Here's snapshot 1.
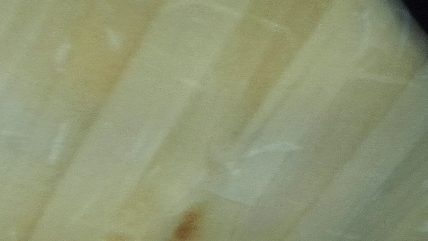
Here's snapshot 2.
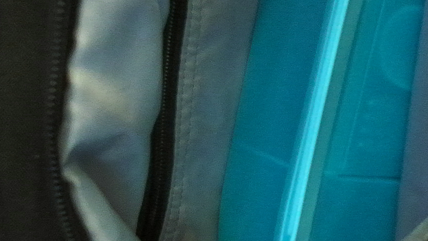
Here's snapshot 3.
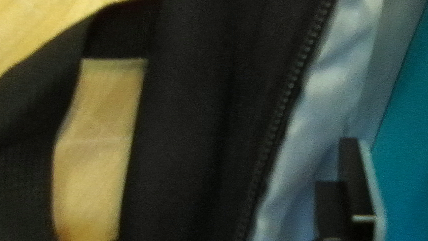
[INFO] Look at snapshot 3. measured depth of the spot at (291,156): 143 millimetres
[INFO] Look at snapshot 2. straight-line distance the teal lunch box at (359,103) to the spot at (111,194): 106 millimetres
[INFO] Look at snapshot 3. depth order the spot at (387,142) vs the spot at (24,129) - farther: the spot at (387,142)
